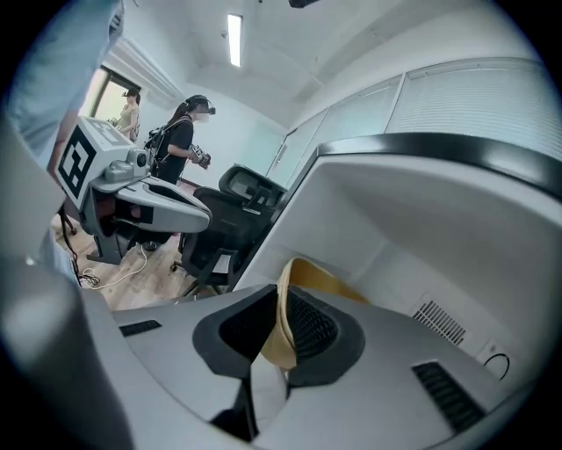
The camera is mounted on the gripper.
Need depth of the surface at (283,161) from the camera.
2343 millimetres
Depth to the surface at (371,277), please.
206 millimetres
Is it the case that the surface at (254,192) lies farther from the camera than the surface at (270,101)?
no
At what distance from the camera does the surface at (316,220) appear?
171 millimetres
